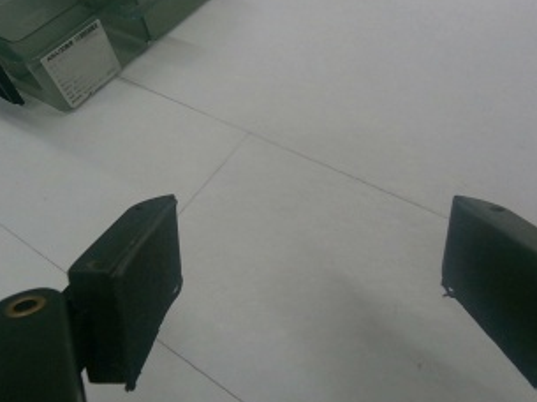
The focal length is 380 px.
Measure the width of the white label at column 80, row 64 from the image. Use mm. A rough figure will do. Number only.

33

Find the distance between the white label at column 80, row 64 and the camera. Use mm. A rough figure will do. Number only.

182

